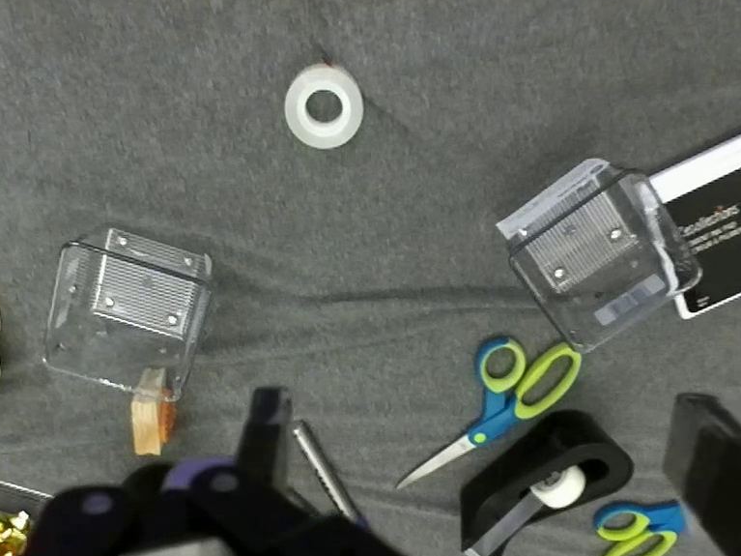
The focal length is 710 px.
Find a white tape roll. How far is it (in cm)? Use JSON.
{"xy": [323, 78], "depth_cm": 48.1}
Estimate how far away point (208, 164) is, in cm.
51.3
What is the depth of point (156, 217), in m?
0.530
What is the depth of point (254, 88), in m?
0.489
